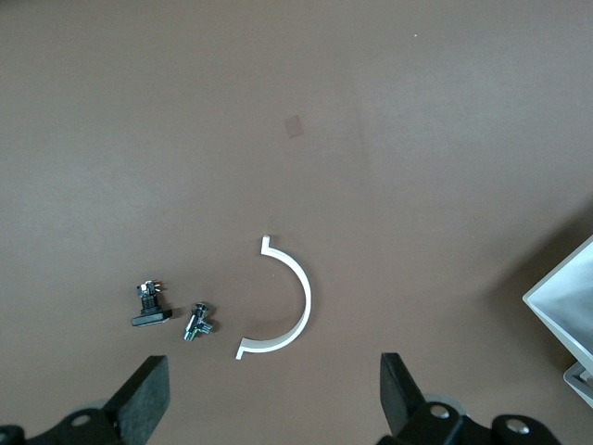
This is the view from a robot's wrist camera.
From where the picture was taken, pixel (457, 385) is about 22.1 inches away.
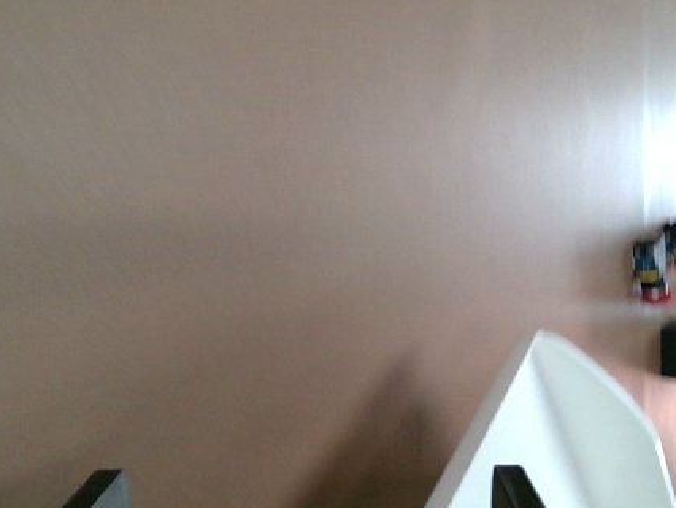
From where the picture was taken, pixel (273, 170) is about 11.7 inches away.
